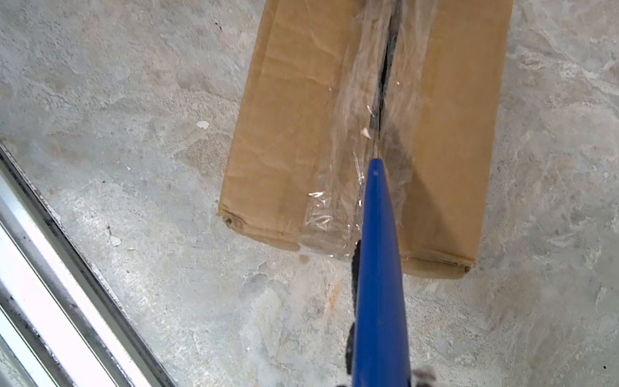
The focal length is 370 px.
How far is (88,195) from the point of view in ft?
1.072

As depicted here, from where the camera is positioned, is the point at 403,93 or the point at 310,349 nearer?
the point at 403,93

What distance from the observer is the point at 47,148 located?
12.96 inches

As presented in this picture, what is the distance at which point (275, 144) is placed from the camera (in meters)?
0.177

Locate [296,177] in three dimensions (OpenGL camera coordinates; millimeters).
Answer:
(-4, 6, -174)

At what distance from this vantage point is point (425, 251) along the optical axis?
0.171 metres

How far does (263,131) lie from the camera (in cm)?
17.7

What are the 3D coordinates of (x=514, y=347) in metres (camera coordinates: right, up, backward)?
(0.201, -0.142, -0.329)

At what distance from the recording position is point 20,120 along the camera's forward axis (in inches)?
13.01

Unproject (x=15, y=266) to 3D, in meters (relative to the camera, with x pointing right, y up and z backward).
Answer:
(-0.211, -0.050, -0.316)

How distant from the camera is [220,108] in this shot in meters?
0.339

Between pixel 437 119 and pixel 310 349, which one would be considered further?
pixel 310 349

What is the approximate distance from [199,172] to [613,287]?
0.428m

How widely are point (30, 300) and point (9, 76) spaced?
0.532ft

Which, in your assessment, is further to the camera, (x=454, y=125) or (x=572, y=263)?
(x=572, y=263)

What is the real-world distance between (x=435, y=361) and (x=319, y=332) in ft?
0.365

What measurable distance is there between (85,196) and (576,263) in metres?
0.456

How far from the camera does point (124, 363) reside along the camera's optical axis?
12.34 inches

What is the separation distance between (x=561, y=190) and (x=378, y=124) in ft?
0.956

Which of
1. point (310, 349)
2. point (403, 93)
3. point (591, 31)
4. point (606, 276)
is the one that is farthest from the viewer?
point (591, 31)

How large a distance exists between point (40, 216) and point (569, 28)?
1.744 feet

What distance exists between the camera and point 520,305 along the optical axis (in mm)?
334

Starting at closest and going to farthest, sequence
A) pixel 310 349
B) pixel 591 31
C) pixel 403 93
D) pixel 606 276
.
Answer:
1. pixel 403 93
2. pixel 310 349
3. pixel 606 276
4. pixel 591 31
